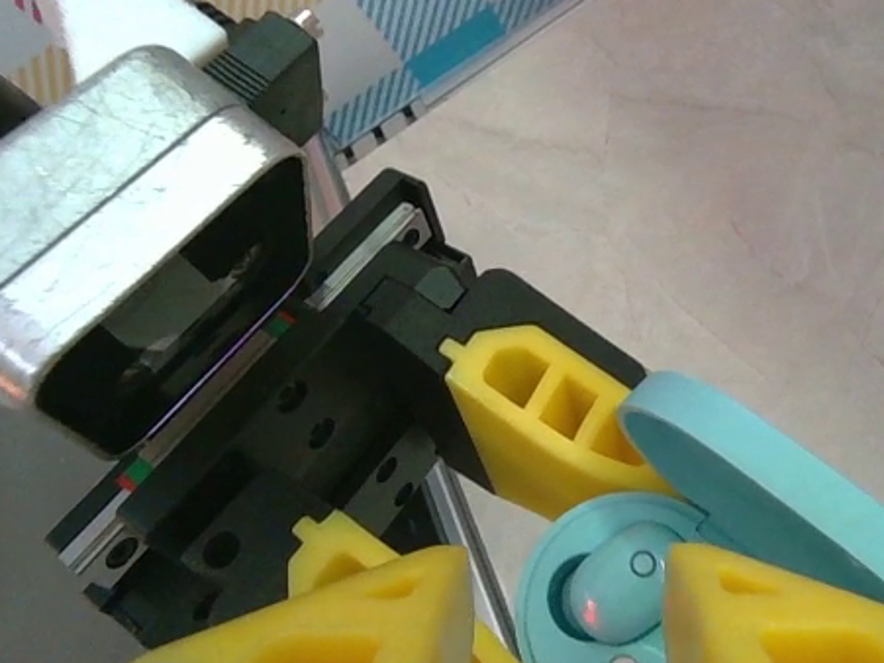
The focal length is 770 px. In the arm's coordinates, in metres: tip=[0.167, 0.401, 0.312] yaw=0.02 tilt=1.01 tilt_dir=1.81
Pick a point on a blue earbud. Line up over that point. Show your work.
Blue earbud: pixel (612, 595)
Where the gripper would land: (636, 616)
Offset right in the image ≈ -0.004 m
Offset up in the image ≈ 0.003 m
Image right, in the arm's axes = (cos(yaw), sin(yaw)) = (cos(0.02), sin(0.02)) = (1.000, 0.020)
Image up, in the arm's axes = (-sin(yaw), cos(yaw)) = (-0.020, 1.000)
Move = offset right × image right + offset up × image up = -0.004 × (1.000, 0.020) + 0.003 × (-0.020, 1.000) = (-0.004, 0.003) m
Target = tip + move = (0.167, 0.401) + (-0.004, 0.003) = (0.163, 0.404) m
Distance to move = √((-0.004)² + 0.003²) = 0.005 m
Lined up before the move (within 0.02 m)? 0.005 < 0.02, so yes
